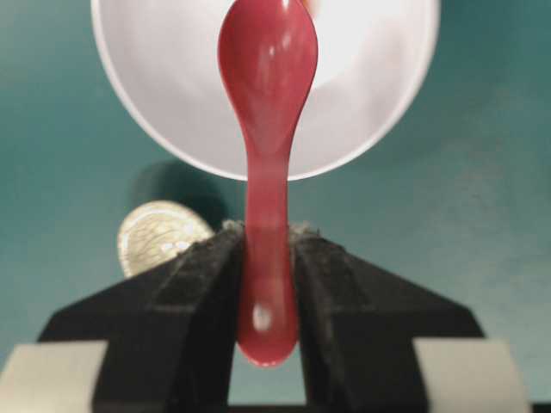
For the handle at (269, 259) versus the bowl at (370, 103), the deeper object is the bowl.
Between pixel (248, 82) and pixel (460, 167), the one that lies farther from the camera is pixel (460, 167).
The camera sees pixel (104, 140) at a depth of 13.4 inches.
As far as I can tell, pixel (430, 88) is 12.0 inches from the camera.
Looking through the camera, pixel (57, 51) is about 12.8 inches away.
As for pixel (151, 212) and pixel (501, 375), the farther away is pixel (151, 212).
A string stretched from pixel (460, 167) to the bowl at (370, 103) would measure 3.4 inches.
